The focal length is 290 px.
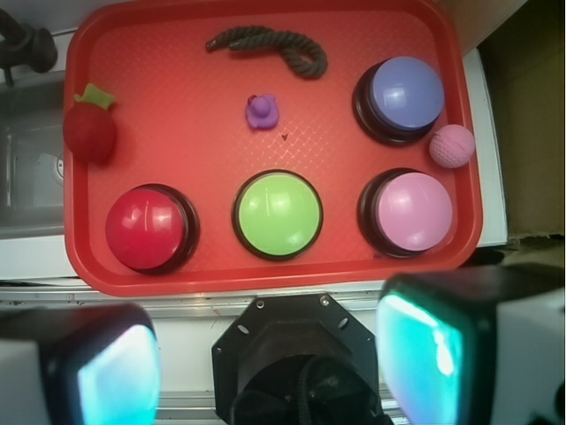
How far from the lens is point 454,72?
28.5 centimetres

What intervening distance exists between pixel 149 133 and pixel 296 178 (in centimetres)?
15.9

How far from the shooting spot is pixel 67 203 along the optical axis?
27.3 centimetres

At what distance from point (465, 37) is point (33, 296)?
0.528 metres

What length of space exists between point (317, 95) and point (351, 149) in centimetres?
6.5

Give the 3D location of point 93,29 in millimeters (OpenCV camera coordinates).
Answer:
(-186, -198, 288)

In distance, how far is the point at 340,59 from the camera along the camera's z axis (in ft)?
0.972

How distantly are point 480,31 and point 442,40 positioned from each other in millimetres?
40

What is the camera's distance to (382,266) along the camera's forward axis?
280mm

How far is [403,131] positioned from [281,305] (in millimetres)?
198

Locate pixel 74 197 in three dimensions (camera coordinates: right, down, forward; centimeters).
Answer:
(-18.8, -1.8, 27.4)

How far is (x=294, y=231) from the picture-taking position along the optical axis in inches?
9.87

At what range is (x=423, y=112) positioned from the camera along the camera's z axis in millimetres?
260

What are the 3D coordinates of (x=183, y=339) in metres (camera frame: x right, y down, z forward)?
(-0.086, 0.124, 0.290)

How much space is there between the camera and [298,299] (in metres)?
0.270

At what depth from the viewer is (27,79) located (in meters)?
0.302

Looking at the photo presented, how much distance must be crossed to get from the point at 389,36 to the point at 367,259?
0.777ft

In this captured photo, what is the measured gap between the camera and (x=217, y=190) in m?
0.289
